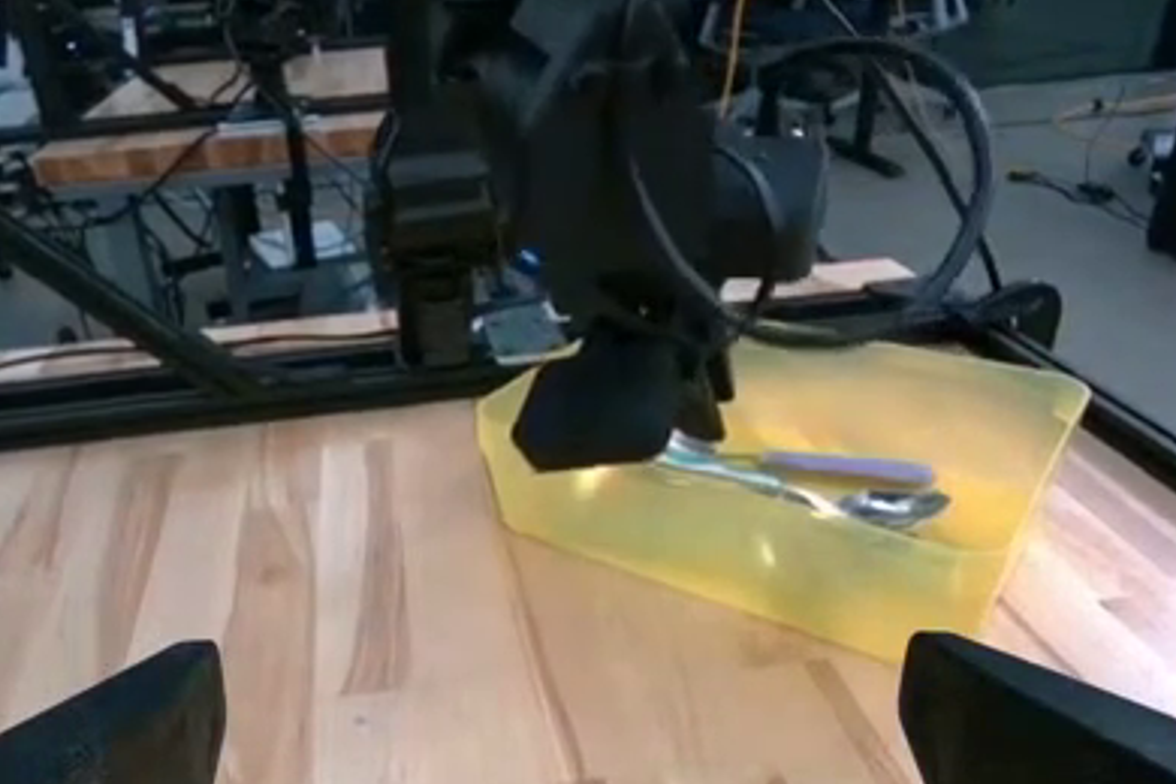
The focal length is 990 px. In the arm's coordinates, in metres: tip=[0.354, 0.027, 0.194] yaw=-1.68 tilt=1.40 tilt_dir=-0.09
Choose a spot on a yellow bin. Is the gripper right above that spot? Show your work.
Yellow bin: pixel (848, 580)
Going straight down, the gripper lands: below the picture
Offset right in the picture ≈ 0.116 m
Offset up in the picture ≈ 0.256 m
Picture right, in the arm's axes = (cos(yaw), sin(yaw)) = (cos(-1.68), sin(-1.68)) = (-0.109, -0.994)
Picture up, in the arm's axes = (-sin(yaw), cos(yaw)) = (0.994, -0.109)
Move = offset right · picture right + offset up · picture up = 0.116 · (-0.109, -0.994) + 0.256 · (0.994, -0.109) = (0.242, -0.143) m
New position = tip + move = (0.354, 0.027) + (0.242, -0.143) = (0.596, -0.116) m
Length of the move = √(0.242² + (-0.143)²) = 0.281 m
Lined up (within 0.02 m)? 0.281 ≥ 0.02, so no
